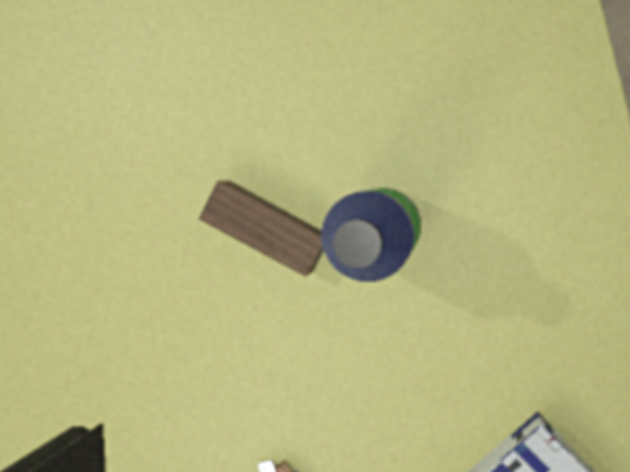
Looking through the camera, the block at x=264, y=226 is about 20.2 in away.
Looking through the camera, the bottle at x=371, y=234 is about 15.0 in away.
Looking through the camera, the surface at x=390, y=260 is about 16.1 in away.
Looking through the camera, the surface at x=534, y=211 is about 19.2 in away.
